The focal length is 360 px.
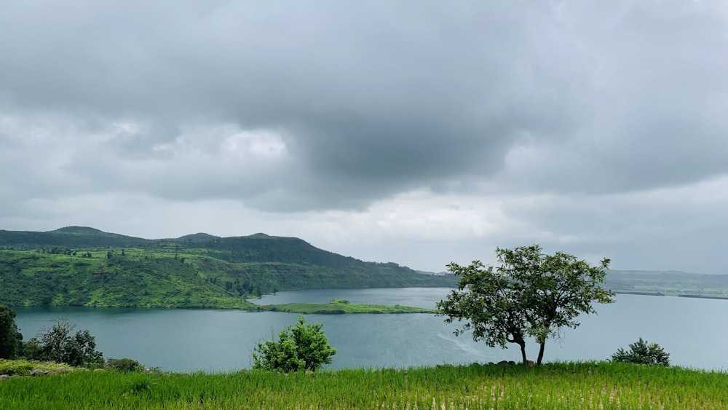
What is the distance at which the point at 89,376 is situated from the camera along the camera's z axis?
1550cm

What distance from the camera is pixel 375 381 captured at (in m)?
16.2

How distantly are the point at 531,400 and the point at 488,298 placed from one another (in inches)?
317

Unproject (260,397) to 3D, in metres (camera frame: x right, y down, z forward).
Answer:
(-3.88, 7.25, 13.65)

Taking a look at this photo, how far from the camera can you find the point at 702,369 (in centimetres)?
1933

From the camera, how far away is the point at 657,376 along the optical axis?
17.2m

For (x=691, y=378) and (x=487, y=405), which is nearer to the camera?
(x=487, y=405)

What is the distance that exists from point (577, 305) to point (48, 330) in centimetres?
6536

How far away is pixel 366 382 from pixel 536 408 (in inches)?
273

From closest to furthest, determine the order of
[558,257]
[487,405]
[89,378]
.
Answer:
[487,405]
[89,378]
[558,257]

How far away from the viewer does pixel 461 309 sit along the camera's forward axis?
20.0m

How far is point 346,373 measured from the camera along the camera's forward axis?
1834cm

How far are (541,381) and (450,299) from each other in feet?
20.4

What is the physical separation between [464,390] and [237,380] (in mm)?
9720

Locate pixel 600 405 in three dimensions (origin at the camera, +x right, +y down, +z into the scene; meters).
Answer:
(8.72, 7.37, 13.32)

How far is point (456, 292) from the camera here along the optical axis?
21281mm

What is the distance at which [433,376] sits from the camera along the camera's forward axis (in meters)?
17.1

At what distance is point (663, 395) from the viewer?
14031 mm

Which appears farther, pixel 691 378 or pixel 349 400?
pixel 691 378

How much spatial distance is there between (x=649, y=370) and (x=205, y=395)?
2142 cm

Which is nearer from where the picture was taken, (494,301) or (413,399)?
(413,399)

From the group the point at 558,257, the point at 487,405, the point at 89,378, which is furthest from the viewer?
the point at 558,257

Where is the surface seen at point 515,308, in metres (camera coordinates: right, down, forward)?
(8.28, 5.67, 19.84)
